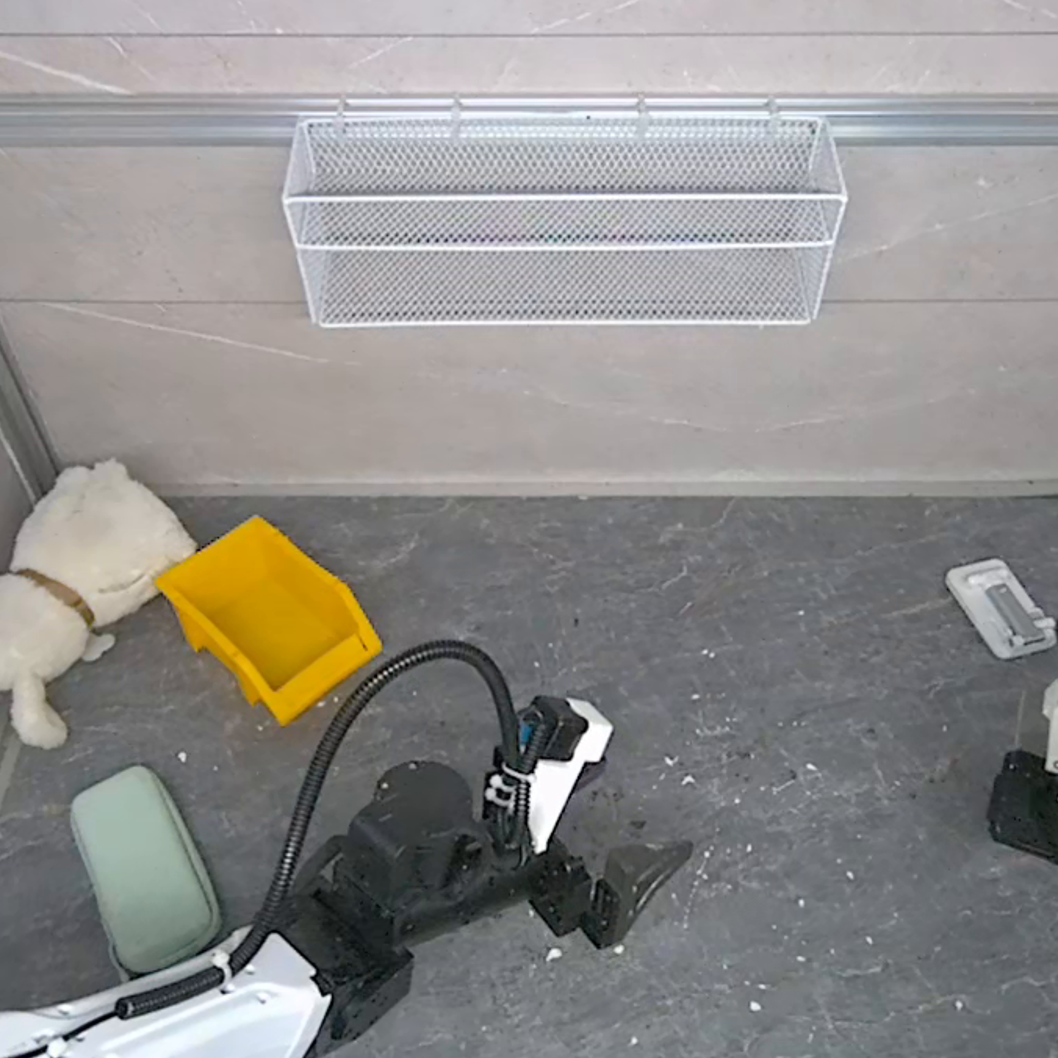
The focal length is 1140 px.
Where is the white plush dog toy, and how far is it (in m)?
(91, 542), 1.073 m
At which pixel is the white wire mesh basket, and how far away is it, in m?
(406, 233), 0.905 m
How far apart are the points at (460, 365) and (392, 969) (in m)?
0.68
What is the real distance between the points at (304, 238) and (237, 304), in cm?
21.1
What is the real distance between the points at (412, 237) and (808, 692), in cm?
54.4
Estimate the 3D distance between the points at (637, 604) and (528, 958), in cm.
38.1
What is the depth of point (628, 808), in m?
1.00
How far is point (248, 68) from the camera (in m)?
0.92
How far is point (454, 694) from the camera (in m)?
1.07
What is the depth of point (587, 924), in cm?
72.8
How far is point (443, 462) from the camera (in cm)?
124.4
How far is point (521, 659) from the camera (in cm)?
109.4
